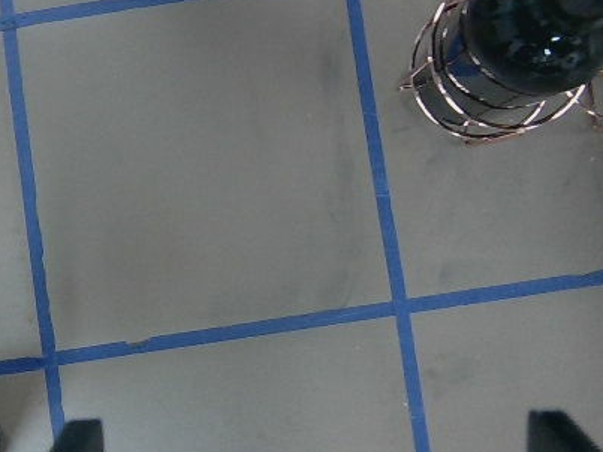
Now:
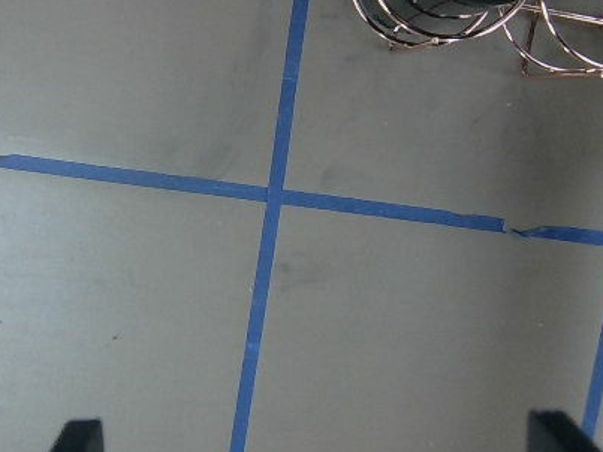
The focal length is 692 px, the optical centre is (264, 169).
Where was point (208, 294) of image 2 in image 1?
[367, 419]
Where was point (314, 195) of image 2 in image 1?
[438, 296]
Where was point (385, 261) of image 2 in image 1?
[525, 340]
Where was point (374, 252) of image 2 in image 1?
[512, 334]
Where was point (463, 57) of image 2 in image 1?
[534, 130]
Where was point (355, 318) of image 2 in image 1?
[514, 404]
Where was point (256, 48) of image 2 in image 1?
[344, 177]
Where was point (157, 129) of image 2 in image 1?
[275, 276]
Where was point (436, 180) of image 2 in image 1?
[548, 249]
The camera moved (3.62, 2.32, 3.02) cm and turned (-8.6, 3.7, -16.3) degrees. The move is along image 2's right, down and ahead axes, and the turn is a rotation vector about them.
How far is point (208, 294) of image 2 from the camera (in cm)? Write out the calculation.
Same point in image 1: (367, 419)
Lens distortion: small
Corrected for the turn = (367, 419) rotated by (8.6, -3.7, 16.3) degrees = (262, 319)
Disparity in x = 262 - 208 = 54 px
Pixels from centre = 262 - 264 = -2 px
Depth = (focal length × move right - pixels from centre × move ahead) / disparity = (692 × 3.62 - (-2) × 3.02) / 54 = (2505.04 - (-6.04)) / 54 = 2511.08 / 54 = 46.5 cm
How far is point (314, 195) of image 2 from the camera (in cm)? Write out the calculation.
Same point in image 1: (438, 296)
Lens distortion: small
Corrected for the turn = (438, 296) rotated by (8.6, -3.7, 16.3) degrees = (362, 227)
Disparity in x = 362 - 314 = 48 px
Pixels from centre = 362 - 264 = 98 px
Depth = (focal length × move right - pixels from centre × move ahead) / disparity = (692 × 3.62 - 98 × 3.02) / 48 = (2505.04 - 295.96) / 48 = 2209.08 / 48 = 46.0 cm
